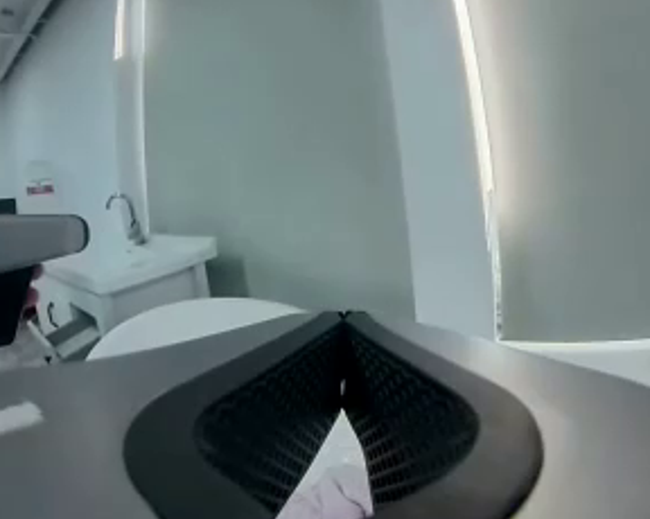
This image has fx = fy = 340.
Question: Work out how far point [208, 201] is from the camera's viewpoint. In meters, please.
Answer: Approximately 1.459 m.

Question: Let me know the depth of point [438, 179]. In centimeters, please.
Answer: Close to 80.2 cm.

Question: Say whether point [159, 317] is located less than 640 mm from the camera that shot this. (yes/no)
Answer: no

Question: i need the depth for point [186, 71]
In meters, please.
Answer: Maybe 1.334 m.

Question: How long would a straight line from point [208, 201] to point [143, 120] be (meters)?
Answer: It's about 0.684 m.

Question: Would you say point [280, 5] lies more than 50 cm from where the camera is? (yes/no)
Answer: yes

